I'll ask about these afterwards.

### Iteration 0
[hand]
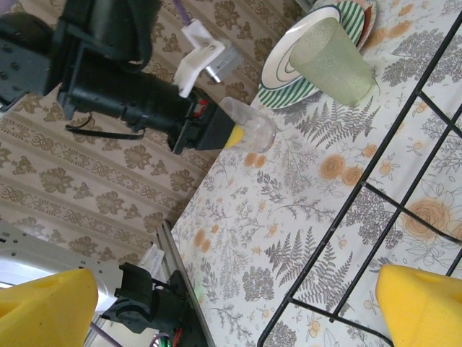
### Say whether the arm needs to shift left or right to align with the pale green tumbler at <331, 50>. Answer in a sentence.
Compared with the jaws, the pale green tumbler at <331, 50> is off to the right.

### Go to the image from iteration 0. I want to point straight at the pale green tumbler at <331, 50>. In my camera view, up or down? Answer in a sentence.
To face the pale green tumbler at <331, 50> head-on, the arm should shift in its camera frame up.


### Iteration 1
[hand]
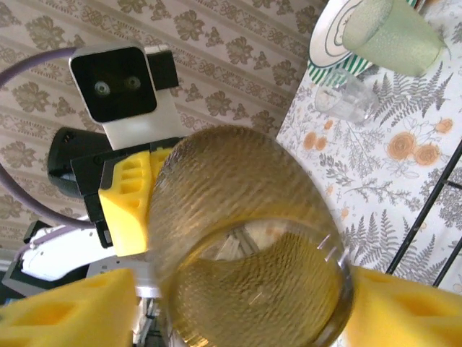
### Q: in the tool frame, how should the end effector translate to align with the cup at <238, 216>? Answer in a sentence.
Depth aside, aligning with the cup at <238, 216> needs a move of 0.000 meters right and 0.034 meters up.


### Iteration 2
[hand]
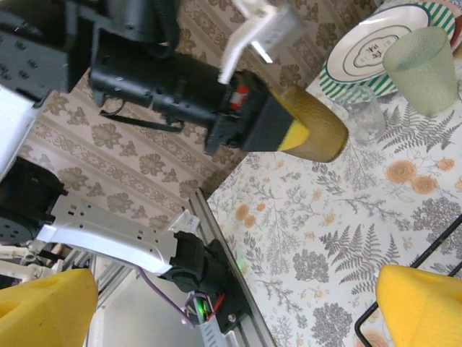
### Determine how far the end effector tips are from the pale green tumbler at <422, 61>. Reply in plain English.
Distance from the fingertips to the pale green tumbler at <422, 61>: 0.423 meters.


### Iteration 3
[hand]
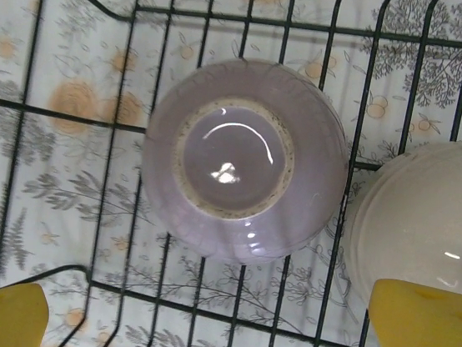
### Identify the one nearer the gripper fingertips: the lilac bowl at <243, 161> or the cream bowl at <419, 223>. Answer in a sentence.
Of the lilac bowl at <243, 161> and the cream bowl at <419, 223>, the one with less distance to the fingertips is the lilac bowl.


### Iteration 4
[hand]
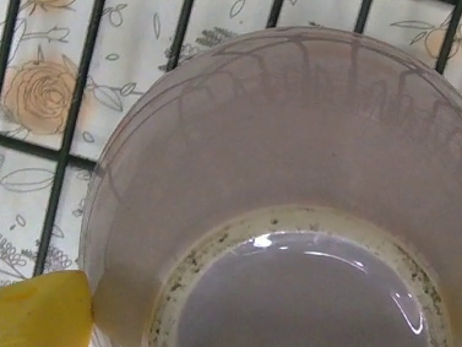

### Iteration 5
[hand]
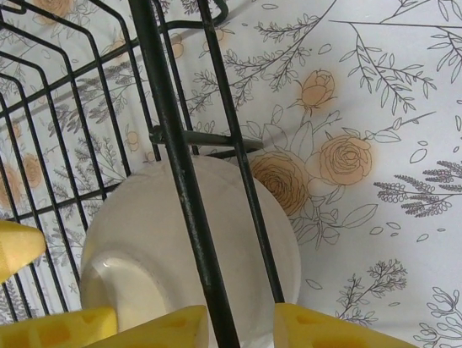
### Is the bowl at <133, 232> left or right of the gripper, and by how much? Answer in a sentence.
Taken left-right from the claw, the bowl at <133, 232> is located 0.042 meters left.

